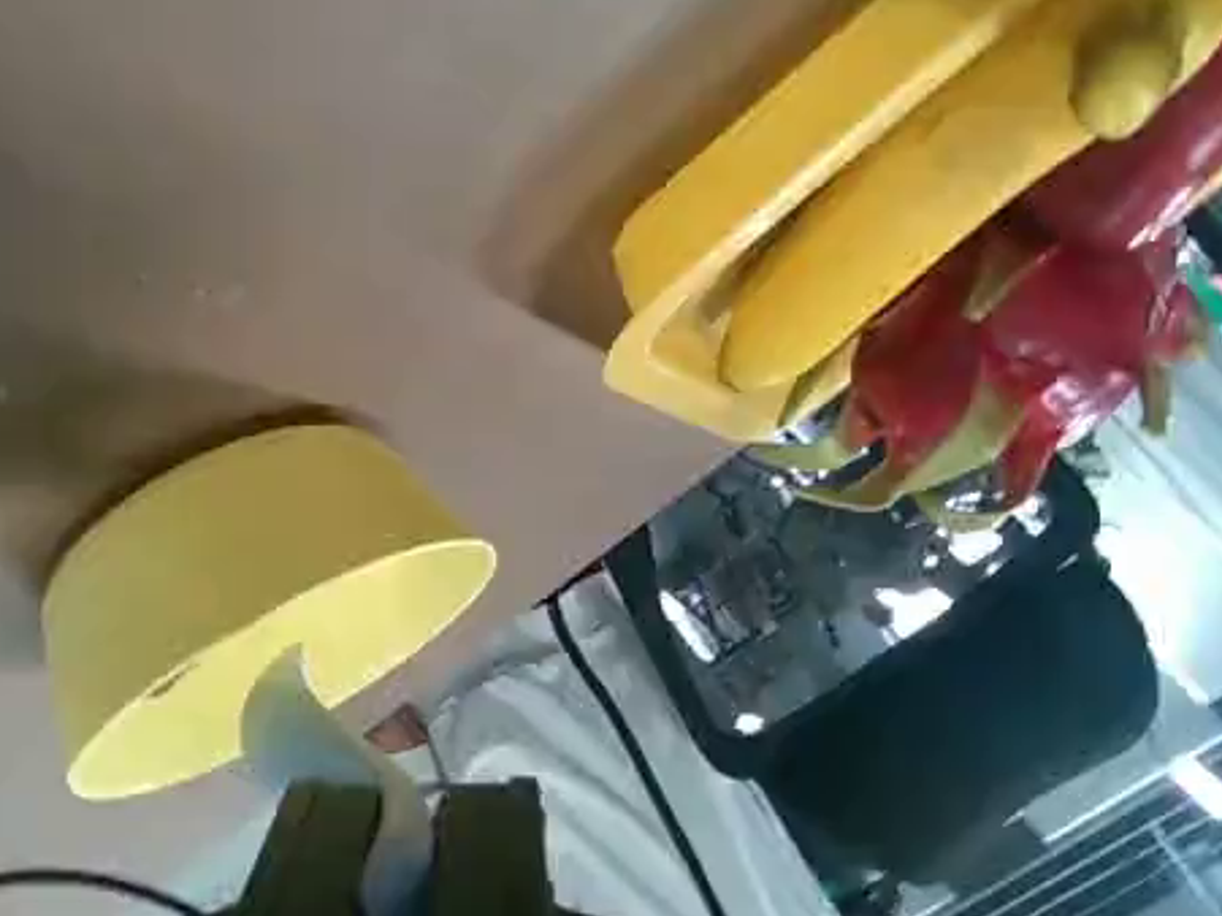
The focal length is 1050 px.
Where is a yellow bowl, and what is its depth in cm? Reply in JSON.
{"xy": [250, 611], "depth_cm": 21.1}
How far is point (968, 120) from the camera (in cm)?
26.3
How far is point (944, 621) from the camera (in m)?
1.12
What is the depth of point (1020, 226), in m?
0.33
